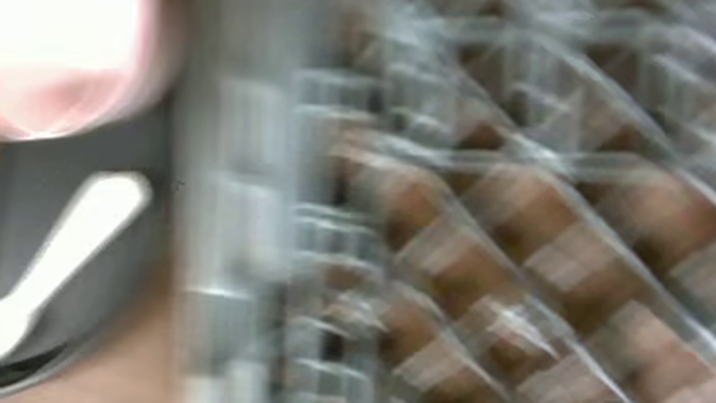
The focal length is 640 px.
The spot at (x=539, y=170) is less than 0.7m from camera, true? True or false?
true
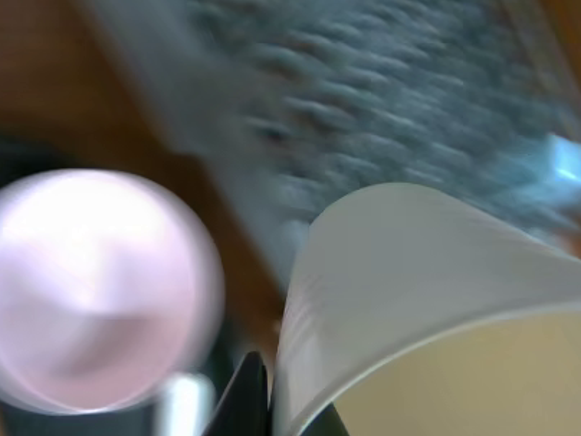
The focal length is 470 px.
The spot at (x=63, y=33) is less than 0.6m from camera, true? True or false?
true
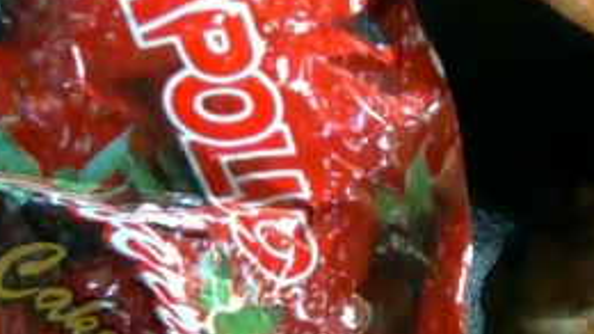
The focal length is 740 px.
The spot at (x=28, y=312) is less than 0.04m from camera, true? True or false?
false
